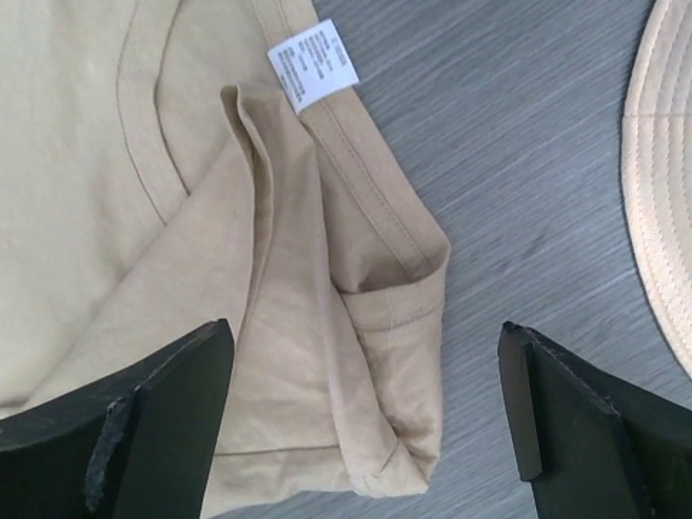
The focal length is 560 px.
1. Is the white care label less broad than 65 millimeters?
Yes.
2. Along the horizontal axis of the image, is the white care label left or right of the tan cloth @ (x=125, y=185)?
right
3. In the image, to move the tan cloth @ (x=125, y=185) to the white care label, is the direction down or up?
up
